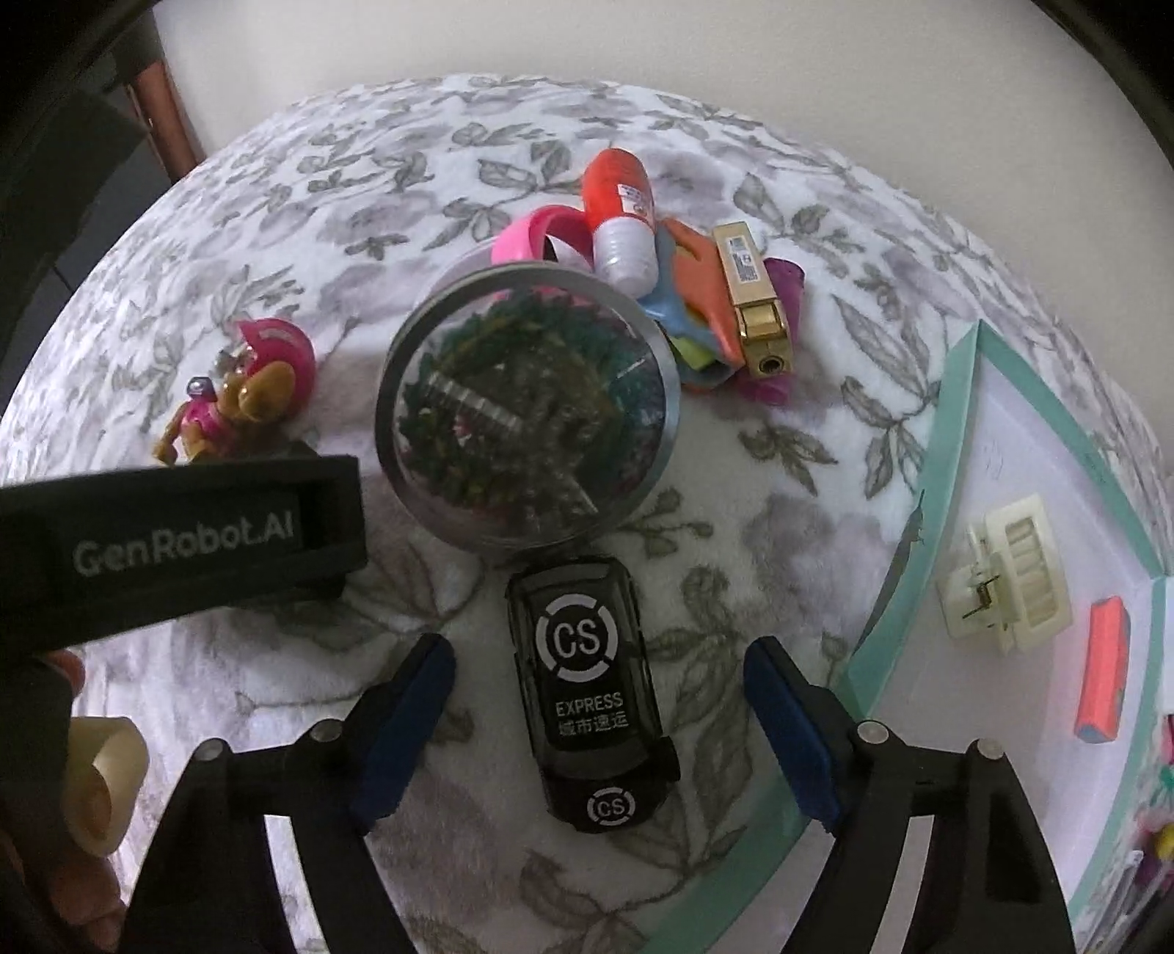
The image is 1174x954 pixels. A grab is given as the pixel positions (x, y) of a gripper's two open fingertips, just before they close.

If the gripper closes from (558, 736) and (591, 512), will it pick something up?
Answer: No

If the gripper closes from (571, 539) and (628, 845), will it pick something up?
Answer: No

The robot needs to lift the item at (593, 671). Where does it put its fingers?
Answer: [[486, 712], [692, 679]]

